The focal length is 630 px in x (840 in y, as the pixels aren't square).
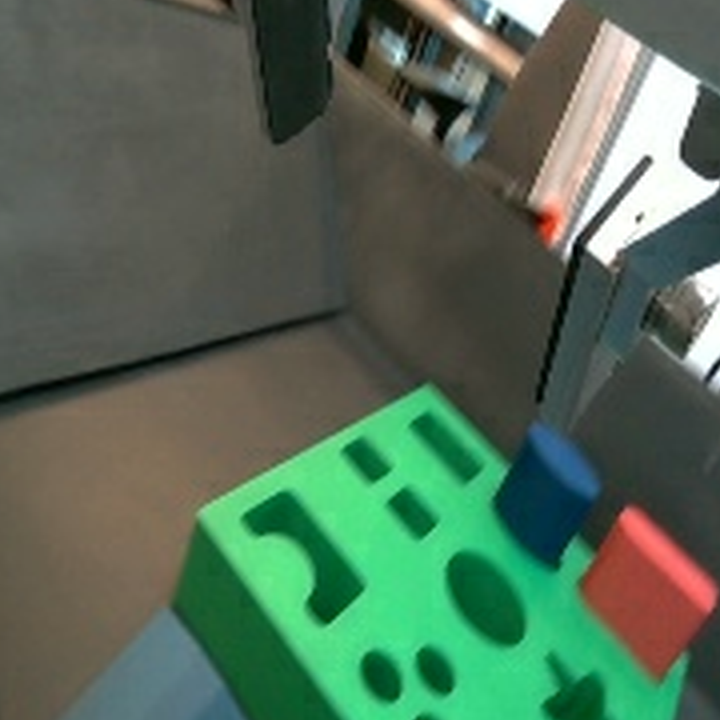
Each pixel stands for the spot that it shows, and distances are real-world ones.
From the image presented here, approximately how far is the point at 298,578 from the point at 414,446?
0.462 ft

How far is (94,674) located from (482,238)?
15.62 inches

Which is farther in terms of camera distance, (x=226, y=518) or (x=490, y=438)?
(x=490, y=438)

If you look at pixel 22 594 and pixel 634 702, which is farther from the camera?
pixel 634 702

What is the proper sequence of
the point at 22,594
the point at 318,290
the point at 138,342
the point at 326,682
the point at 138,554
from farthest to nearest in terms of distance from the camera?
the point at 318,290 → the point at 138,342 → the point at 138,554 → the point at 22,594 → the point at 326,682

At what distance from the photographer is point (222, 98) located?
52.7cm

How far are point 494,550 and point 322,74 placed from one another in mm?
287

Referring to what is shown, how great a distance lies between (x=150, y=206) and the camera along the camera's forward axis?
0.46 m

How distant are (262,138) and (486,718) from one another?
407 millimetres

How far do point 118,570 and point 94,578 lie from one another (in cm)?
1.2

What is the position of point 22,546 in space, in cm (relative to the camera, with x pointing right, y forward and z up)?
(-16.8, 31.8, -7.0)

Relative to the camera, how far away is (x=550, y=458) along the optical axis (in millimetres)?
387

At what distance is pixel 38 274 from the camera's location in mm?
390

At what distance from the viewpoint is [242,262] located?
52.1 centimetres

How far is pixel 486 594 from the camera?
387mm

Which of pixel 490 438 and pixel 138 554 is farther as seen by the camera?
pixel 490 438

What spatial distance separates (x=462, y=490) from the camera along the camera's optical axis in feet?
1.37

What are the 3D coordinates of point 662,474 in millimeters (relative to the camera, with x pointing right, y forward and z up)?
(238, 479, -67)

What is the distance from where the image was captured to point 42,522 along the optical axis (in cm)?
33.1

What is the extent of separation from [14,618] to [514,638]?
26.3 cm

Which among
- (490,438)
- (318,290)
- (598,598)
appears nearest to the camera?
(598,598)

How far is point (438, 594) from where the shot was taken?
1.128ft

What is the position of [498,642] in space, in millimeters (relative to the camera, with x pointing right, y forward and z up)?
(85, 381, -130)
